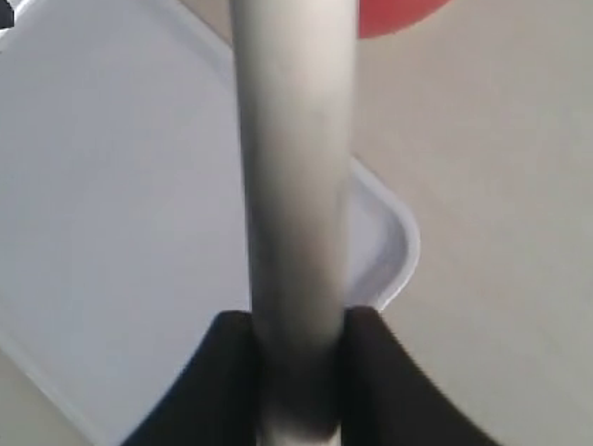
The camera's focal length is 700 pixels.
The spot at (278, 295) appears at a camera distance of 3.8 inches.
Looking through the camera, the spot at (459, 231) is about 14.0 inches away.
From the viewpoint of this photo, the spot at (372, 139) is 14.2 inches away.
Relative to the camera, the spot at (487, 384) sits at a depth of 13.9 inches.
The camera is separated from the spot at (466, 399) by 14.0 inches.
